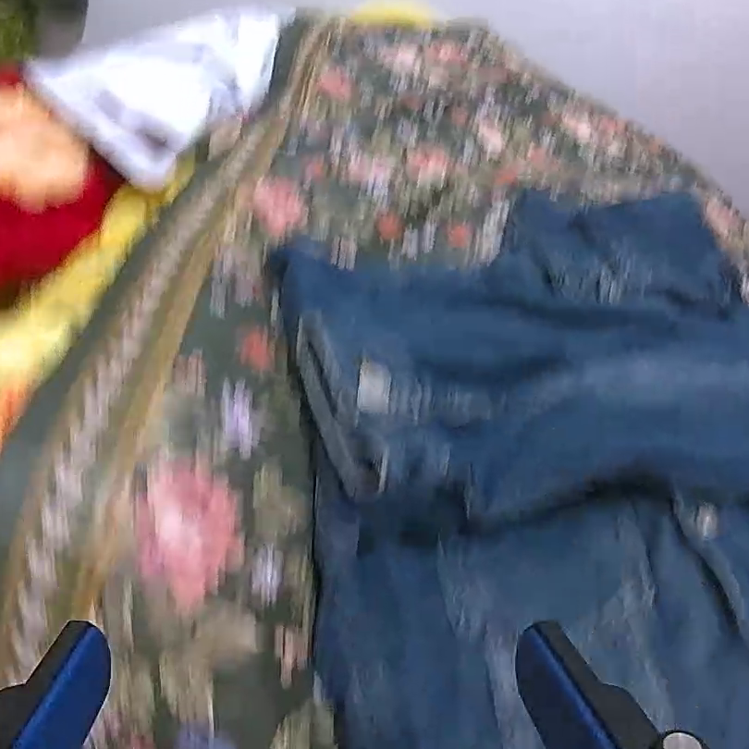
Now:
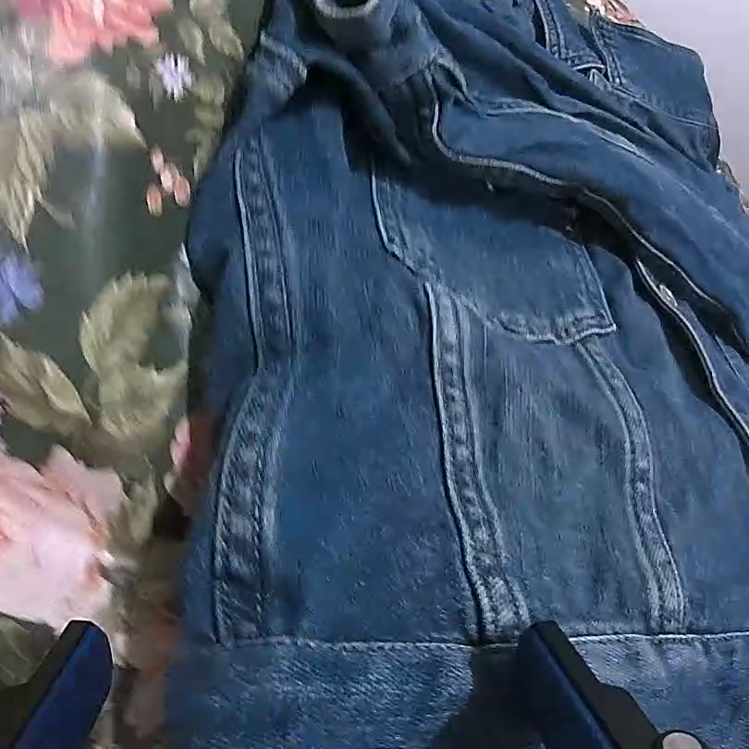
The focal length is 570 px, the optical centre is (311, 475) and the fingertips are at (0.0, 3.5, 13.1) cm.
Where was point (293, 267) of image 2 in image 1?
[386, 689]
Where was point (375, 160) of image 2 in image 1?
[439, 534]
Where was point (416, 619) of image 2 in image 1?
out of view
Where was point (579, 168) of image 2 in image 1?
[596, 463]
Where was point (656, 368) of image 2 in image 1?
[686, 631]
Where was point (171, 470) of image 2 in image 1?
out of view
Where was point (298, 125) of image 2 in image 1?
[371, 560]
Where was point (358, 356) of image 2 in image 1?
[445, 722]
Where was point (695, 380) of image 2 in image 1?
[725, 620]
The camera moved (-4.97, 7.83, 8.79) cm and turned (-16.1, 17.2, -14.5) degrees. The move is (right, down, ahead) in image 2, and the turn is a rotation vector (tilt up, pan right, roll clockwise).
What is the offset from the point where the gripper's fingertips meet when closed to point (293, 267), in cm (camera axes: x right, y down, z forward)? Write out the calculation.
Match in image 1: (386, 689)
Lens distortion: too large to triangulate
Estimated depth ≈ 15.0 cm
Right of the camera ≈ -0.5 cm
Down from the camera ≈ -5.7 cm
From the fingertips = (right, down, depth) - fingertips = (-0.5, -5.7, 15.0) - (0.0, 3.5, 13.1) = (-0.5, -9.2, 1.9) cm
Is that point where the fingertips would close? no
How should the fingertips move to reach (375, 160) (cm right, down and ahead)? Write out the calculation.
Match in image 1: (439, 534)
Lens distortion: too large to triangulate
Estimated depth ≈ 18.2 cm
Right of the camera ≈ 2.3 cm
Down from the camera ≈ -11.4 cm
From the fingertips = (right, down, depth) - fingertips = (2.3, -11.4, 18.2) - (0.0, 3.5, 13.1) = (2.3, -14.9, 5.1) cm
Is that point where the fingertips would close? no
